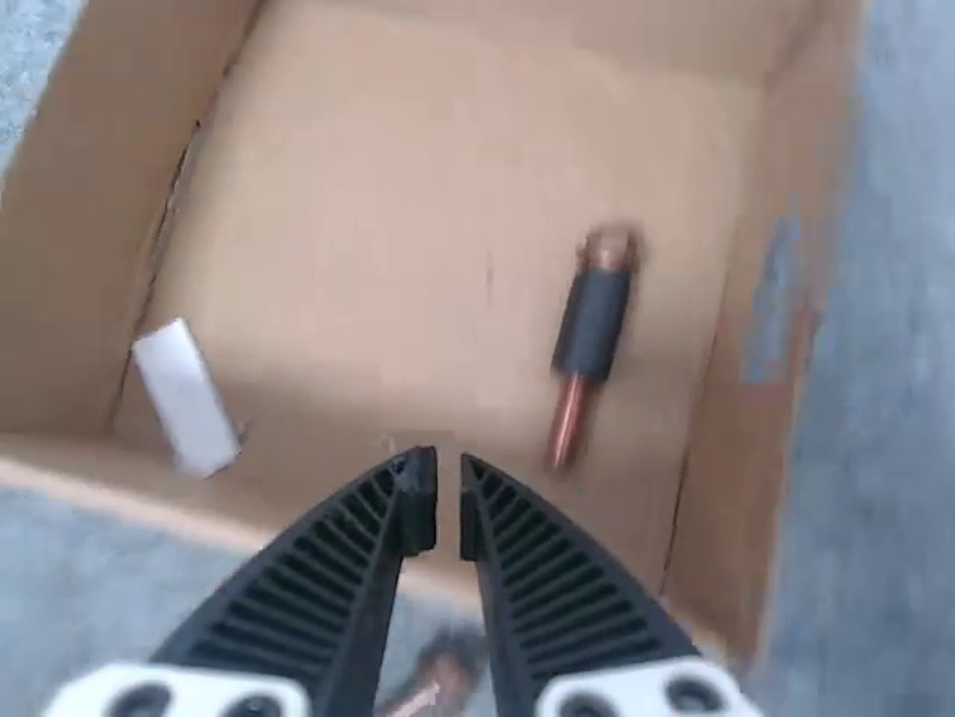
Prompt: How long is the black sleeve at 591,336, as best you can tell? [m] No need to be exact. Number only.
Response: 0.03

Prompt: will need to grip the white paper scrap at 187,396, how wide is it
[m] No need to be exact. Number only.
Response: 0.02

Prompt: If you measured the white paper scrap at 187,396 with a tape, what would you get along its longest side? [m] No need to be exact. Number only.
Response: 0.05

Prompt: In the real world, how wide is the black sleeve at 591,336? [m] No need to be exact. Number only.
Response: 0.02

